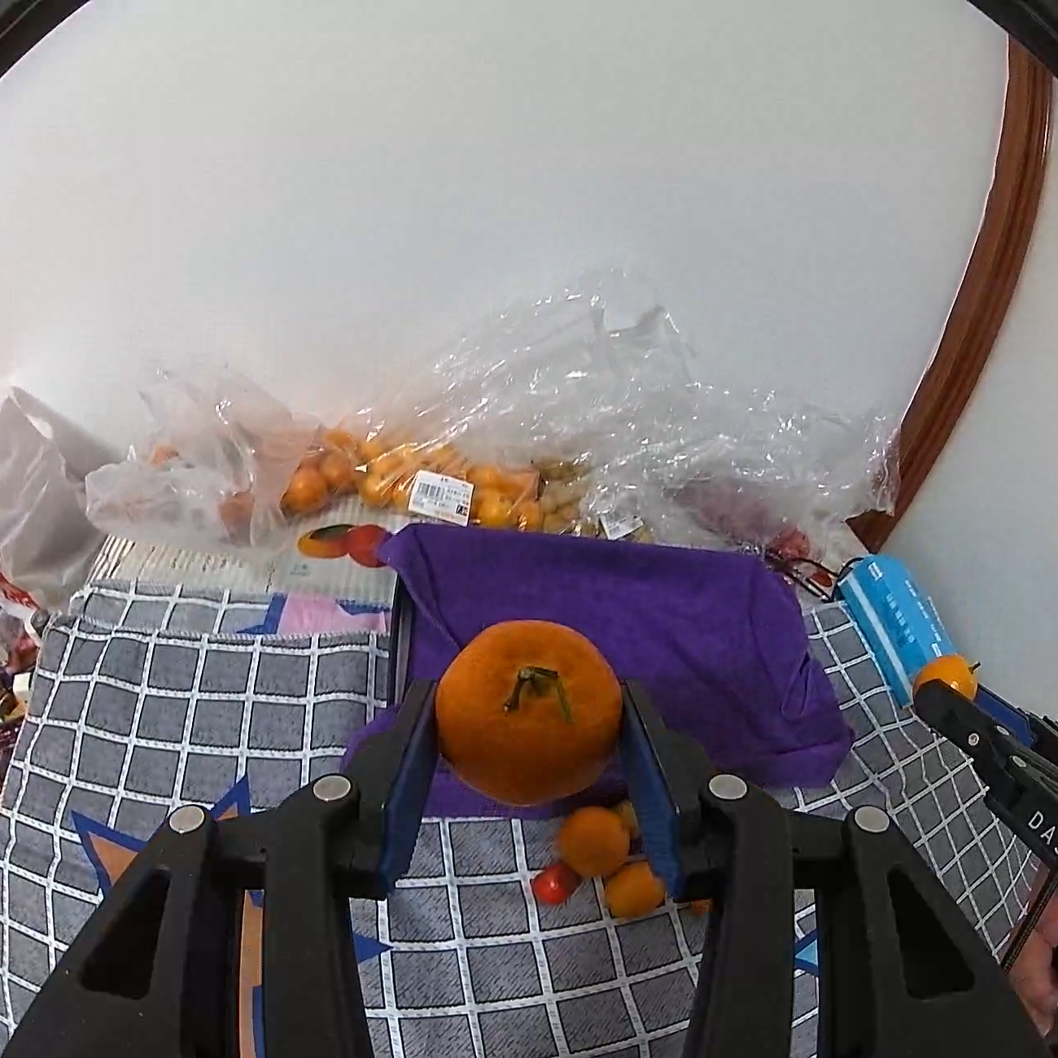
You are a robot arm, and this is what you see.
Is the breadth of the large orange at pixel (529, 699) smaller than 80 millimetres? yes
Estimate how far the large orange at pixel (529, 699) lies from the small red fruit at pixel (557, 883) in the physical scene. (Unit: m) about 0.20 metres
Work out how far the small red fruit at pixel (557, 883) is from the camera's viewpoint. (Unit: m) about 0.23 metres
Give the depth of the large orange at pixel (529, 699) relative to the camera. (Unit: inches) about 4 inches
